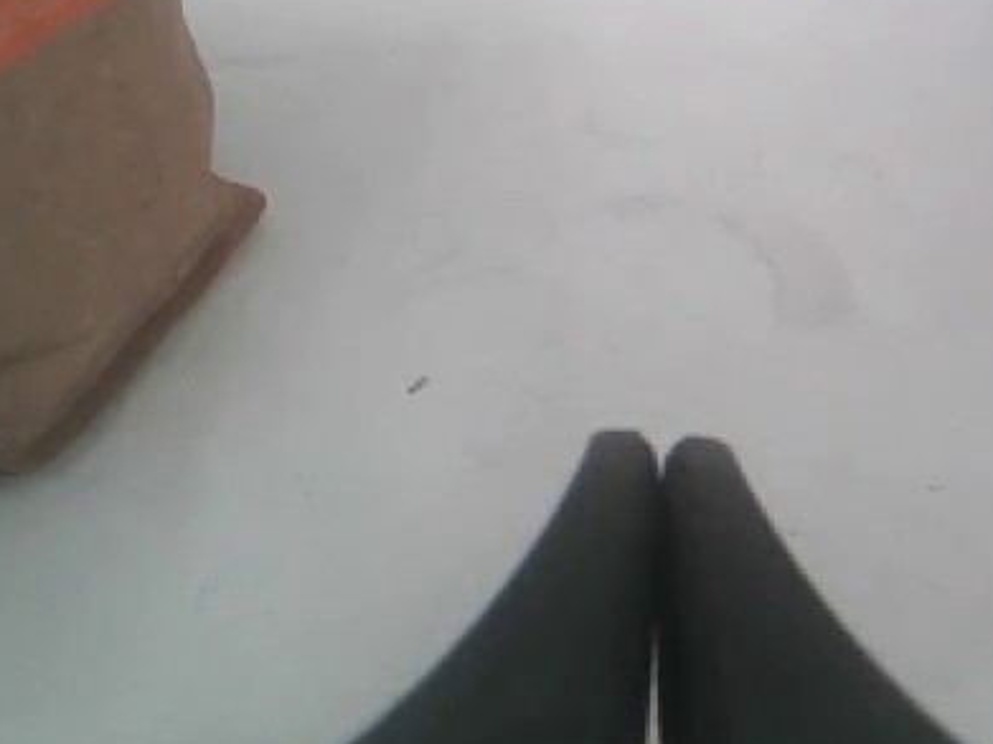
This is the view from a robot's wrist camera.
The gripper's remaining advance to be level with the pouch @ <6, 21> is 18.2 cm.
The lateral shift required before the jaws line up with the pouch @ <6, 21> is 14.6 cm to the left.
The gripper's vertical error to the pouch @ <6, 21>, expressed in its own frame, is 0.9 cm up.
